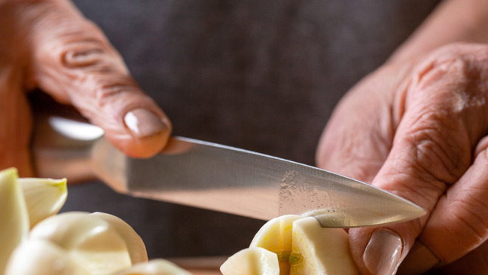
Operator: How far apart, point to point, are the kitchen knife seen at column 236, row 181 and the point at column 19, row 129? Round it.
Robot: 0.13 m.
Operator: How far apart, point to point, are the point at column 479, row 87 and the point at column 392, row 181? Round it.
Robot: 0.06 m.
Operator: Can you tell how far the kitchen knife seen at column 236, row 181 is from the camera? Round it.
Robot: 0.32 m.
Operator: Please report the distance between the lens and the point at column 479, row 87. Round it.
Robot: 0.31 m.
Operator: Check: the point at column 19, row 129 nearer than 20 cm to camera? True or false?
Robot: False.
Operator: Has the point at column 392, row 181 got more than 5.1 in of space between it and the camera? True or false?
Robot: True.
